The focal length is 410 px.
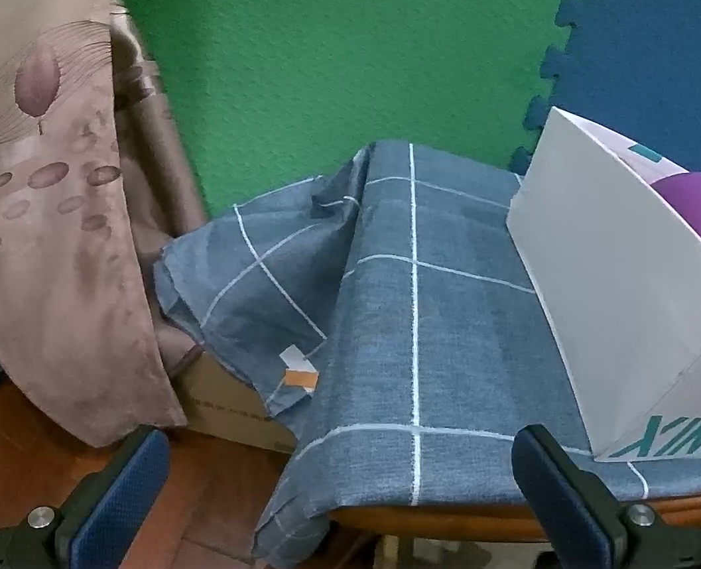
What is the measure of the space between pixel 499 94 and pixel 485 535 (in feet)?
1.579

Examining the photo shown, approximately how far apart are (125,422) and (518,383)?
0.565 meters

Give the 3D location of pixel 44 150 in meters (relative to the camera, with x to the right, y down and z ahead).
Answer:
(-0.350, -0.162, 0.354)

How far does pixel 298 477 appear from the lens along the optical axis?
0.182 m

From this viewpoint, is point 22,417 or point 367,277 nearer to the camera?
point 367,277

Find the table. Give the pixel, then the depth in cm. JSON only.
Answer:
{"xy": [477, 522], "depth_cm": 15.0}

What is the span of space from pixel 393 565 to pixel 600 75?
572 millimetres

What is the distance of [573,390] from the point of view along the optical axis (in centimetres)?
20.0

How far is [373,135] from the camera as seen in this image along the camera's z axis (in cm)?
51.2

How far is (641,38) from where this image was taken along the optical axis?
1.116ft

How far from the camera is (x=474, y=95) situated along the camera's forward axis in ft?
1.509

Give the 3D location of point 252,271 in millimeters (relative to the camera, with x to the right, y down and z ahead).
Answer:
(-108, -15, 442)

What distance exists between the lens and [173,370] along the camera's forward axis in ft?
1.637

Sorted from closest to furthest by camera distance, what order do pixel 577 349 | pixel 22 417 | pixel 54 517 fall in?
1. pixel 54 517
2. pixel 577 349
3. pixel 22 417

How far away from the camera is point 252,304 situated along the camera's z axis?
17.63 inches

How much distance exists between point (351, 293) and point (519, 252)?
0.147 m

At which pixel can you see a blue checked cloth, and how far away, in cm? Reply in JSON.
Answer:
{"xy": [444, 323], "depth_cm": 22.3}

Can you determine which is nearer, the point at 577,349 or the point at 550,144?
the point at 577,349

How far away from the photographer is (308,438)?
7.48 inches
